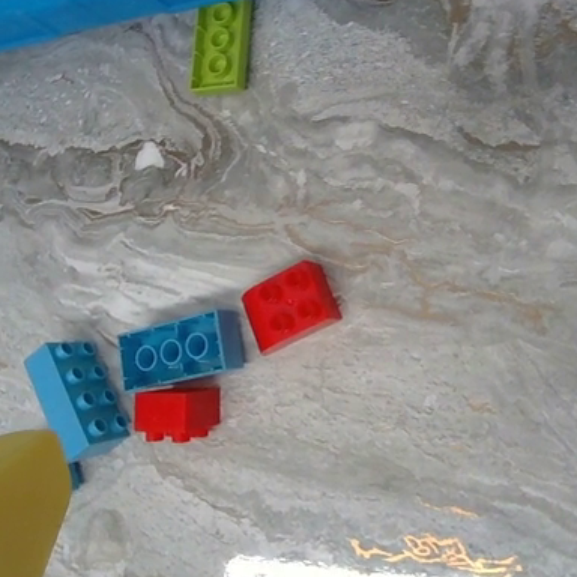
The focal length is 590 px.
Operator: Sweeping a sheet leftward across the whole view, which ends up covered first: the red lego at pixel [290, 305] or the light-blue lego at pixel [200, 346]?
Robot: The red lego.
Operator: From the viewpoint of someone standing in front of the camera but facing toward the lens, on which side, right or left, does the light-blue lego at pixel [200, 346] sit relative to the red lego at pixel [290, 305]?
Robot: Right.
